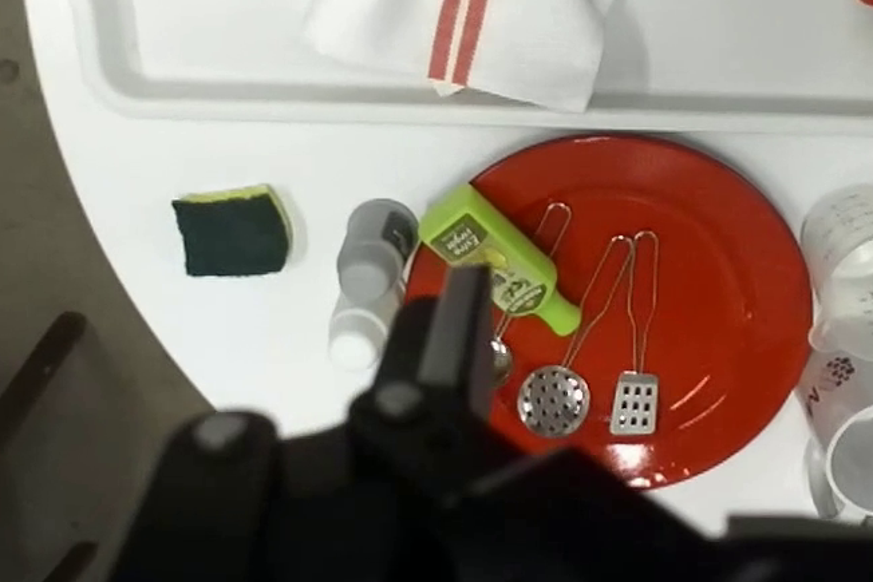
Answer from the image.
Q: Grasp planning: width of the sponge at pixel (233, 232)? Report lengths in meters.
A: 0.071 meters
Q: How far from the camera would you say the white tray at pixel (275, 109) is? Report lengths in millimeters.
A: 570 millimeters
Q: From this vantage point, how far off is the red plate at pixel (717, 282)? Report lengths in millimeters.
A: 601 millimeters
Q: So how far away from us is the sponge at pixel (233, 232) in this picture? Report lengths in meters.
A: 0.609 meters
